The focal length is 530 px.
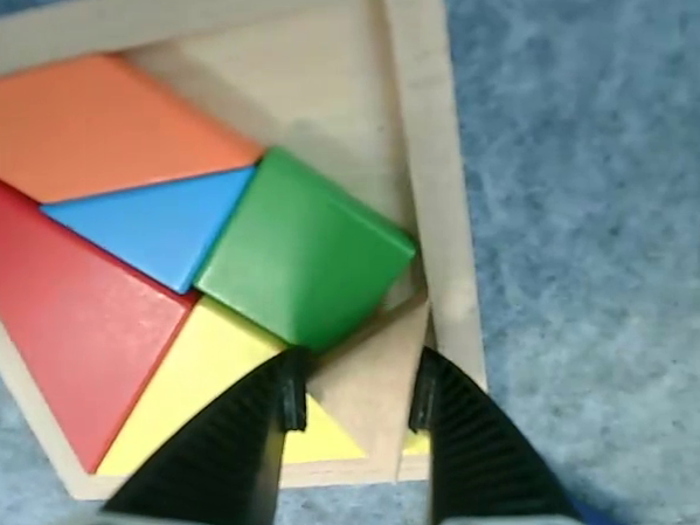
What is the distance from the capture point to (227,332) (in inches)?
4.76

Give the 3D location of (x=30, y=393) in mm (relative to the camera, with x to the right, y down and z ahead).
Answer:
(-82, 34, 138)

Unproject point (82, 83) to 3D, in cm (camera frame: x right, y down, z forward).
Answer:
(-5.0, -3.3, 10.0)

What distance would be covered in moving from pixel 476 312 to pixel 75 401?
0.102 metres

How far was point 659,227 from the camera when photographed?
0.357ft

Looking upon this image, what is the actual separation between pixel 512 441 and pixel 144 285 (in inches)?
3.25

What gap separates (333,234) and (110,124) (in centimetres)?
4.8

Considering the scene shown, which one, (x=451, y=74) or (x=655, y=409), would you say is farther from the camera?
(x=655, y=409)

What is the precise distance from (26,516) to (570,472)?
0.560 feet

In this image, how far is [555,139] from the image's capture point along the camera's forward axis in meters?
0.103

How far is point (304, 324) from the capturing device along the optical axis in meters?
0.120

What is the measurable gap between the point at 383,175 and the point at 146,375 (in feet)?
0.246

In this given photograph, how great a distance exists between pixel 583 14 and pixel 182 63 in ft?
0.246

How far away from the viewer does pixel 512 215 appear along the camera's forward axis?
0.111 metres

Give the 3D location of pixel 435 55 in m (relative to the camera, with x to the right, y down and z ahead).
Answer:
(0.015, -0.036, 0.093)

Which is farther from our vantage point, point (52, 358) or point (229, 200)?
point (52, 358)

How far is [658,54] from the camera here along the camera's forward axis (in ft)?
0.312

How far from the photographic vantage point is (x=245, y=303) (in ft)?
0.389

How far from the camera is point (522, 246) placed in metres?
0.114

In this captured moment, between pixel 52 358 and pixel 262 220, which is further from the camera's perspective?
pixel 52 358

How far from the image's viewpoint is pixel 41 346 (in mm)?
129
